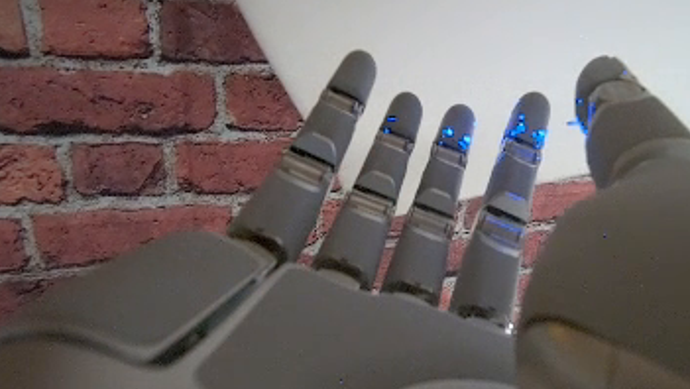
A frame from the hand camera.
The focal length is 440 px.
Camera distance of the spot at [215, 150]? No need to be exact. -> 0.53 m
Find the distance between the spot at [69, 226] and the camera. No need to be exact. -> 0.54 m
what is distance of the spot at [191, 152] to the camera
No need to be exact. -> 0.53 m
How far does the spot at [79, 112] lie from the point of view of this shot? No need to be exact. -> 0.51 m
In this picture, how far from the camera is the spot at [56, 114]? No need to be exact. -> 0.51 m
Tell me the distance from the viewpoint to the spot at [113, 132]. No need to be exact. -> 0.52 m
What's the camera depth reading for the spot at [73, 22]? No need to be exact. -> 0.48 m
